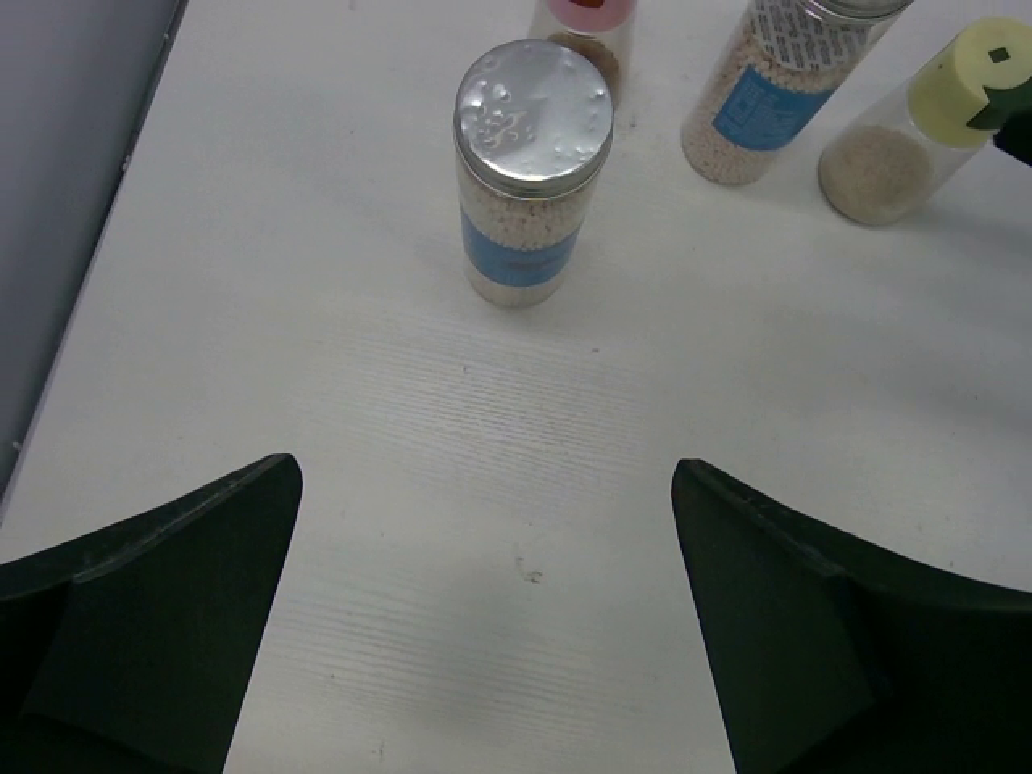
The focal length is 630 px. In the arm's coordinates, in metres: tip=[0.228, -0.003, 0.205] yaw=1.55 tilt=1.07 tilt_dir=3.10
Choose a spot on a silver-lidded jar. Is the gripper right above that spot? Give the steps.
Silver-lidded jar: at (532, 104)
Where the gripper would land: (481, 496)
Offset right in the image ≈ 0.015 m
Offset up in the image ≈ 0.130 m
Image right, in the arm's axes = (cos(yaw), sin(yaw)) = (cos(1.55), sin(1.55)) = (0.021, 1.000)
Image up, in the arm's axes = (-sin(yaw), cos(yaw)) = (-1.000, 0.021)
Move = offset right × image right + offset up × image up = 0.015 × (0.021, 1.000) + 0.130 × (-1.000, 0.021) = (-0.130, 0.018) m
Target = tip + move = (0.228, -0.003) + (-0.130, 0.018) = (0.098, 0.015) m
Distance to move = √((-0.130)² + 0.018²) = 0.131 m
Lined up (within 0.02 m)? 0.131 ≥ 0.02, so no
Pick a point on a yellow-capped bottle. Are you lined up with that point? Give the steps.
Yellow-capped bottle: at (879, 170)
Where the gripper would land: (481, 496)
Offset right in the image ≈ 0.211 m
Offset up in the image ≈ 0.174 m
Image right, in the arm's axes = (cos(yaw), sin(yaw)) = (cos(1.55), sin(1.55)) = (0.021, 1.000)
Image up, in the arm's axes = (-sin(yaw), cos(yaw)) = (-1.000, 0.021)
Move = offset right × image right + offset up × image up = 0.211 × (0.021, 1.000) + 0.174 × (-1.000, 0.021) = (-0.170, 0.215) m
Target = tip + move = (0.228, -0.003) + (-0.170, 0.215) = (0.058, 0.212) m
Distance to move = √((-0.170)² + 0.215²) = 0.274 m
Lined up (within 0.02 m)? 0.274 ≥ 0.02, so no
